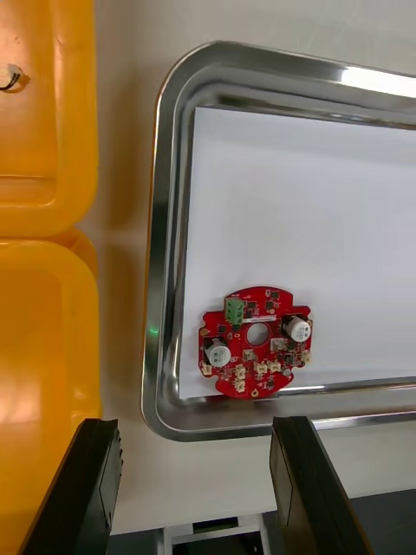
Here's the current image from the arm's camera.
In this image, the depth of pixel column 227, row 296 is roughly 0.249 m.
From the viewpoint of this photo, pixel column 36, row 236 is 0.147 m away.
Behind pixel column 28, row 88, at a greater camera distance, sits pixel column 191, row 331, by 0.069 m.
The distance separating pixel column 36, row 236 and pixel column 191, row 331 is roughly 0.137 m.
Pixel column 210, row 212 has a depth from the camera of 0.227 m.
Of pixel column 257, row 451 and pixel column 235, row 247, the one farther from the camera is pixel column 257, row 451.
